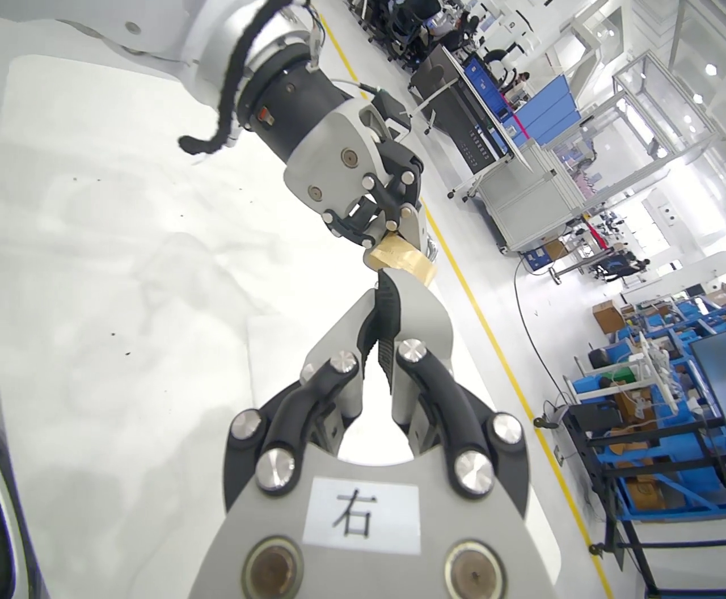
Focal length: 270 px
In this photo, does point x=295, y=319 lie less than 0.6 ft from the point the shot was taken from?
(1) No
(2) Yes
1

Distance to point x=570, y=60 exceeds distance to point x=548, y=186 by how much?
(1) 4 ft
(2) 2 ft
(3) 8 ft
3

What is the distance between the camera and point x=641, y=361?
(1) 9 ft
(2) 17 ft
1

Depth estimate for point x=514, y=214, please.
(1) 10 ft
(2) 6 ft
1

